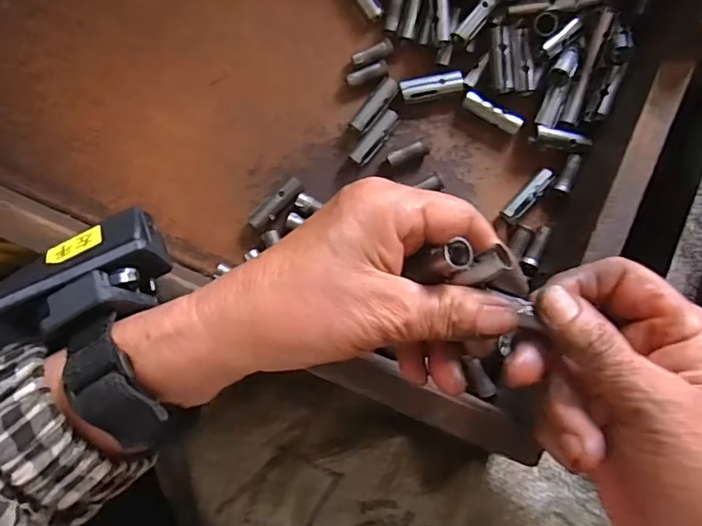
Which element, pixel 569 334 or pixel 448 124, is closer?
pixel 569 334

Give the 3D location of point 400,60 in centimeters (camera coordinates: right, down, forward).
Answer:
(3.0, -12.3, 32.8)

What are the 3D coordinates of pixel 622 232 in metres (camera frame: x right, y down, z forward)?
(0.137, -0.016, 0.283)

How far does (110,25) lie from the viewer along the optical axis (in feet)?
1.063

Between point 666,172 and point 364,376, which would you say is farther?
point 666,172

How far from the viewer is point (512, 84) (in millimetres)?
313

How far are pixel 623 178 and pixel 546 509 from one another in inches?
7.22

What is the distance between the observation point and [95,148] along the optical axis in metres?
0.327

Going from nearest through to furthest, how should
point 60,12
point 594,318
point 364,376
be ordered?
point 594,318
point 364,376
point 60,12

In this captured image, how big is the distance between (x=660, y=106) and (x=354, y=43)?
0.568ft

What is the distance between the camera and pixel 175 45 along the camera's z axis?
1.067 feet

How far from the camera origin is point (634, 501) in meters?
0.224

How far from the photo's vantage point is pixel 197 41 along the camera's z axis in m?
0.326

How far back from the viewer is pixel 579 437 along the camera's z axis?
0.725 feet

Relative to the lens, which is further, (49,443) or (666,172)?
(666,172)

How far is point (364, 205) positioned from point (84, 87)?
21.7cm

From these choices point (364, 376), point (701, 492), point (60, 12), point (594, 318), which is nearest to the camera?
point (701, 492)

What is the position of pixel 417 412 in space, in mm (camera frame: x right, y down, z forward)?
(32, 71, 279)

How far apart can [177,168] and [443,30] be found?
0.177 metres

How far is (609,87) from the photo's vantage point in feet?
1.029

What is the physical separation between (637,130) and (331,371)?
199 mm

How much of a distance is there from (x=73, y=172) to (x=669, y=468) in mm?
327

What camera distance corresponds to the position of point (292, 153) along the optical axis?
33.0 centimetres
